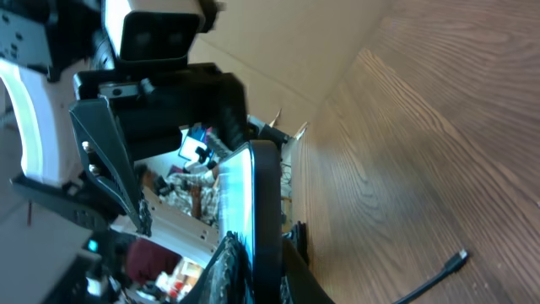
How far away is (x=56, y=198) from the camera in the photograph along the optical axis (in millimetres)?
359

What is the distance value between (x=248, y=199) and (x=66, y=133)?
32.8cm

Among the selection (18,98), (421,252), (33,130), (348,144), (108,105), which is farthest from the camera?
(348,144)

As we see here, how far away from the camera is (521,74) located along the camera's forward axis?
31.5 cm

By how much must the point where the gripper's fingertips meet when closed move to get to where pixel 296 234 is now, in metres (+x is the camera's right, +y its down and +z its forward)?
(0.065, 0.152, 0.517)

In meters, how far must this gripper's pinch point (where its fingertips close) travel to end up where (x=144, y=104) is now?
0.14

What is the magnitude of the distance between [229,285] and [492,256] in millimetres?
307

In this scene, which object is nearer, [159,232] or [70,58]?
[70,58]

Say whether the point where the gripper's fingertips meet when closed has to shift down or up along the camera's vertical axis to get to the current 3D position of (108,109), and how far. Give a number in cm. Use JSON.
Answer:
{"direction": "up", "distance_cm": 5.8}

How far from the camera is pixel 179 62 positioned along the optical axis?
0.607 ft

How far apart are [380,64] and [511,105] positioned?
37.4 cm

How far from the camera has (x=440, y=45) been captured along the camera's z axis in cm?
47.4

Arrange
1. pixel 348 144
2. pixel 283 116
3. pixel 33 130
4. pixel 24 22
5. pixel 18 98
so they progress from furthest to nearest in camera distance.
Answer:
1. pixel 283 116
2. pixel 348 144
3. pixel 33 130
4. pixel 18 98
5. pixel 24 22

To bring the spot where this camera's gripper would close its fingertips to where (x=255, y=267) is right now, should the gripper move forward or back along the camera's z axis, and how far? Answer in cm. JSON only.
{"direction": "back", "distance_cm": 2.3}

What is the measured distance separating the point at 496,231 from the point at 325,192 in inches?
14.44

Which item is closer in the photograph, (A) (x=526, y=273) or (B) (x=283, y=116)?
(A) (x=526, y=273)

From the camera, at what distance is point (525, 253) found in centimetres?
23.9

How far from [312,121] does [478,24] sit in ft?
1.79

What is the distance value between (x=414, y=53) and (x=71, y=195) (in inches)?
24.85

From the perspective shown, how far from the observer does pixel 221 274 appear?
6.6 centimetres

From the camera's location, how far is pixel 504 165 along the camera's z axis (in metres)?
0.29

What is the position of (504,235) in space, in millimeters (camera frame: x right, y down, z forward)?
(226, 81, 259)

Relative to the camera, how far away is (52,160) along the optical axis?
1.089 feet

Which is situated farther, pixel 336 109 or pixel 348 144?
pixel 336 109

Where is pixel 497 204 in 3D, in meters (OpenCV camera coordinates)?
(0.234, 0.055, 0.277)

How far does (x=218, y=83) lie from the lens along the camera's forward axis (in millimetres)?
200

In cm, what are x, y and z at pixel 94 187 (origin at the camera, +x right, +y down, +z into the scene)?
(-23.9, 5.2, 37.7)
